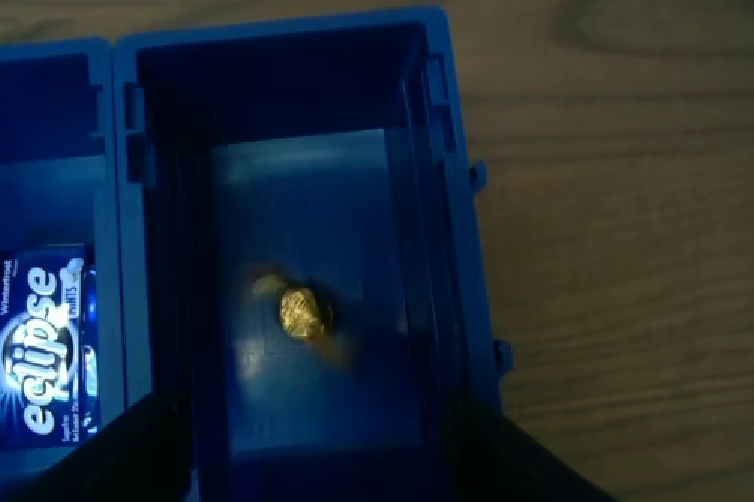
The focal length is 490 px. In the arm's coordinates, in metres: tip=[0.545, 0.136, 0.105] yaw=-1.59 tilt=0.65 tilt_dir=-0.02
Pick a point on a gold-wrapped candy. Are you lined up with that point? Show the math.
Gold-wrapped candy: at (303, 312)
Where the gripper would land if it went straight down: (321, 348)
Error right in the picture ≈ -0.007 m
Error up in the picture ≈ 0.015 m
Picture right, in the arm's axes = (cos(yaw), sin(yaw)) = (cos(-1.59), sin(-1.59)) = (-0.019, -1.000)
Picture up, in the arm's axes = (-sin(yaw), cos(yaw)) = (1.000, -0.019)
Move = error right · picture right + error up · picture up = -0.007 · (-0.019, -1.000) + 0.015 · (1.000, -0.019) = (0.015, 0.007) m
Target = tip + move = (0.545, 0.136) + (0.015, 0.007) = (0.560, 0.143) m
Distance to move = √(0.015² + 0.007²) = 0.017 m
Lined up (within 0.02 m)? 0.017 < 0.02, so yes
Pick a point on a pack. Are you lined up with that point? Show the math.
Pack: at (41, 348)
Where the gripper would land if it went straight down: (321, 348)
Error right in the picture ≈ -0.105 m
Error up in the picture ≈ -0.002 m
Picture right, in the arm's axes = (cos(yaw), sin(yaw)) = (cos(-1.59), sin(-1.59)) = (-0.019, -1.000)
Picture up, in the arm's axes = (-sin(yaw), cos(yaw)) = (1.000, -0.019)
Move = error right · picture right + error up · picture up = -0.105 · (-0.019, -1.000) + (-0.002) · (1.000, -0.019) = (0.000, 0.105) m
Target = tip + move = (0.545, 0.136) + (0.000, 0.105) = (0.545, 0.241) m
Distance to move = √(0.000² + 0.105²) = 0.105 m
Lined up (within 0.02 m)? 0.105 ≥ 0.02, so no
